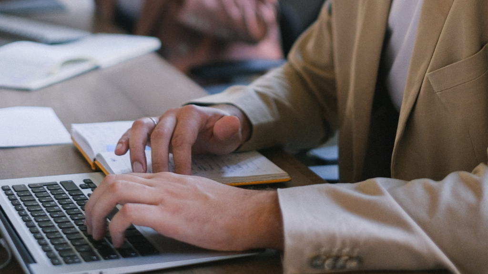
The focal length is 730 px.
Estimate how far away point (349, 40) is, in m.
0.91
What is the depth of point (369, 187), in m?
0.64
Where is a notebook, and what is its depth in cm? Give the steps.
Position in the image: (202, 166)
Opposite edges: (73, 140), (289, 177)
Apparent span = sqrt((289 - 73)^2 + (177 - 140)^2) = 219 px
Actual span ≈ 23.0 cm
Distance = focal length * actual span / apparent span = 730 * 23.0 / 219 = 76.7 cm
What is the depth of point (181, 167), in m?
0.72
